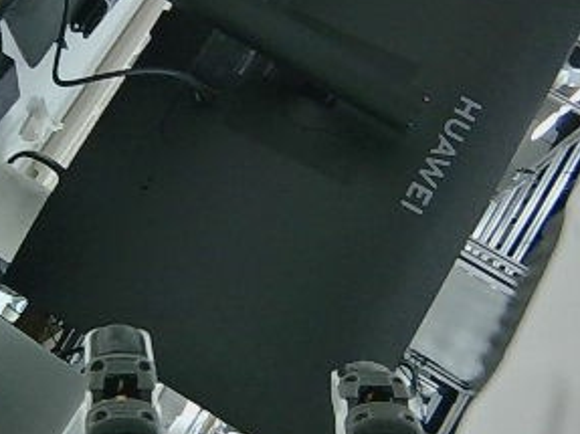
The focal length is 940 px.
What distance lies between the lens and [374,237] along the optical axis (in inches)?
29.51

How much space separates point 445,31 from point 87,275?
1.172 ft

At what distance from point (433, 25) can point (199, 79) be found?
0.20 meters

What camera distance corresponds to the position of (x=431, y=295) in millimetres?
743

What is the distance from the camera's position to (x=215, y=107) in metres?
0.79

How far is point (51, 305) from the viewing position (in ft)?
2.47

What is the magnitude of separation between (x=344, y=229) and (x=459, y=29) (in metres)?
0.20

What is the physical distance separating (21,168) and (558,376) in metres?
0.89

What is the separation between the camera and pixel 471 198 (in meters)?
0.76

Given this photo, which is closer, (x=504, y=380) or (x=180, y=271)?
(x=504, y=380)

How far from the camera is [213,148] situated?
78.0cm

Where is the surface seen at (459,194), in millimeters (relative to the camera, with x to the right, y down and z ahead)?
(131, -18, 757)

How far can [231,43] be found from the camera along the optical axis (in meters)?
0.81

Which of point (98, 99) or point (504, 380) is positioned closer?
point (504, 380)

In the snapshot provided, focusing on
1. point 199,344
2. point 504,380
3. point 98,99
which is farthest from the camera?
point 98,99

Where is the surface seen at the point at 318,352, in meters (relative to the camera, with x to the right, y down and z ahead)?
(0.021, 0.103, 0.727)

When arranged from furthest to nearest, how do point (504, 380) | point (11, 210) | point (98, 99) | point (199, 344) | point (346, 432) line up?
point (98, 99) > point (11, 210) > point (199, 344) > point (346, 432) > point (504, 380)

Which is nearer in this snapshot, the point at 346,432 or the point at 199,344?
the point at 346,432

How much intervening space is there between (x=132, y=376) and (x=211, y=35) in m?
0.63

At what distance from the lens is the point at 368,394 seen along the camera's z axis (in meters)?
0.23

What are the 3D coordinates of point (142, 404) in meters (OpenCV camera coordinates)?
(-0.032, 0.041, 0.201)

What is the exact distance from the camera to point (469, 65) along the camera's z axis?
30.92 inches

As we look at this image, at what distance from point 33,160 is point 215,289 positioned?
302 mm
